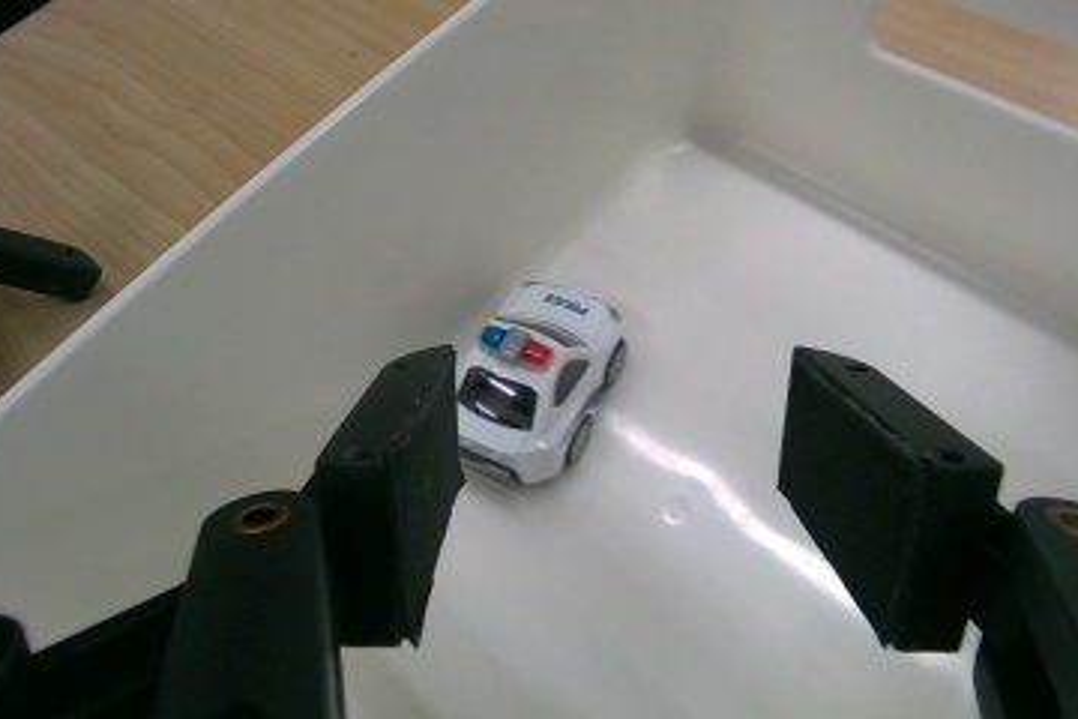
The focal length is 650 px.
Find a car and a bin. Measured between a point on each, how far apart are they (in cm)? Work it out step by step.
Car: at (537, 384), depth ≈ 17.8 cm
Bin: at (229, 283), depth ≈ 14.3 cm
Gap in the image plane ≈ 7.1 cm
Depth gap = 17.8 − 14.3 = 3.5 cm
Straight-line distance = √(gap in the image plane² + depth gap²) = √(7.1² + 3.5²) = 7.9 cm
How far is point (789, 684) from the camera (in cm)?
16.8
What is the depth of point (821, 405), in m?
0.09
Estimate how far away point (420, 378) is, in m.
0.09
